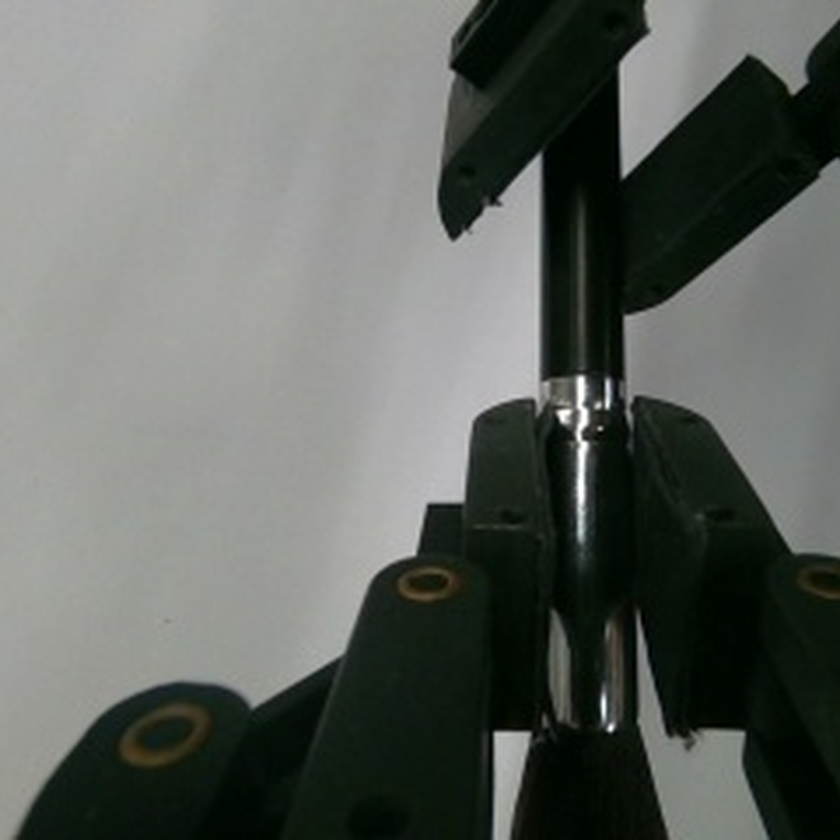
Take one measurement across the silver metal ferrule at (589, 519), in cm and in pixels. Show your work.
Real size ≈ 4.0 cm
Endpoints: (586, 376), (594, 729)
Size in pixels = √((594 − 586)² + (729 − 376)²) = 353 px
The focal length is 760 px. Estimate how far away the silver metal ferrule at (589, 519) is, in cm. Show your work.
Distance = focal length × real size / size in pixels = 760 × 4.0 / 353 = 8.6 cm
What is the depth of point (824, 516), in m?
0.21
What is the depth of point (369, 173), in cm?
22.5
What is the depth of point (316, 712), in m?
0.07
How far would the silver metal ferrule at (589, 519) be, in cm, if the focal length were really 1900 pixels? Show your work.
Distance = focal length × real size / size in pixels = 1900 × 4.0 / 353 = 21.5 cm
